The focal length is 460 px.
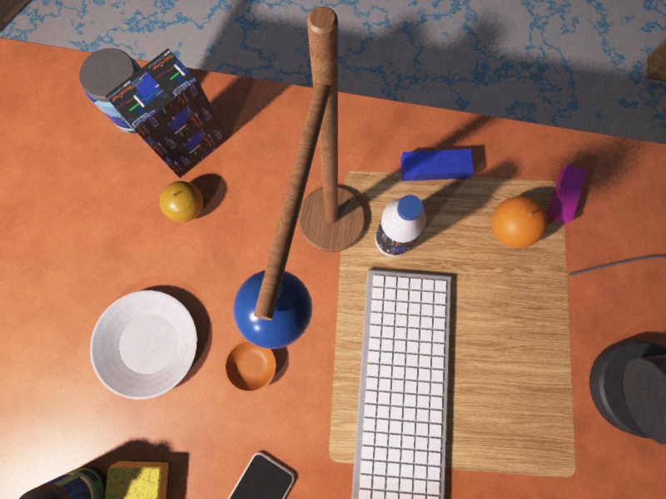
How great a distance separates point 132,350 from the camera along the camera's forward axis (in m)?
0.698

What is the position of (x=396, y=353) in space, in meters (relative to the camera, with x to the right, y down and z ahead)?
(0.094, 0.155, 0.680)

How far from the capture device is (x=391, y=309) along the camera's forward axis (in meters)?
0.694

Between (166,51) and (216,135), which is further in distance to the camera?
(216,135)

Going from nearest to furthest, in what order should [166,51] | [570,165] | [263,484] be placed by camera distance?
[166,51] < [263,484] < [570,165]

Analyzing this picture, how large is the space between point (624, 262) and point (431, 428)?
0.399 meters

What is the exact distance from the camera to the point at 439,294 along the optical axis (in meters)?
0.698

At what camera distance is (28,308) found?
0.717 m

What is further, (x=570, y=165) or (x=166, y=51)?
(x=570, y=165)

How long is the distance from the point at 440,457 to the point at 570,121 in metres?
1.367

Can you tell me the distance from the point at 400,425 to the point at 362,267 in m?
0.239

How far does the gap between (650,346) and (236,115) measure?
73.2cm

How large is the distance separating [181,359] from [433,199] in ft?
1.529

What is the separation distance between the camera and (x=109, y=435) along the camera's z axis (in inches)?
26.65

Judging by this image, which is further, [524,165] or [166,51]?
[524,165]

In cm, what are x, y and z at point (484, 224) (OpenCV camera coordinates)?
(24.4, -4.1, 73.7)

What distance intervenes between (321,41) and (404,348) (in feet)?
1.615

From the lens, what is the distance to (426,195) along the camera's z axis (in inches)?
29.47

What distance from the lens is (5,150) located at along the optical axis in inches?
30.42

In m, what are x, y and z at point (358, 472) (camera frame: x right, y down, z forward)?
(0.036, 0.316, 0.650)

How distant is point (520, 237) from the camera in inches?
26.38

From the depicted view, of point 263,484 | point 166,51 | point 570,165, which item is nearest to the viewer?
point 166,51

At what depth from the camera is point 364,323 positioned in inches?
27.33
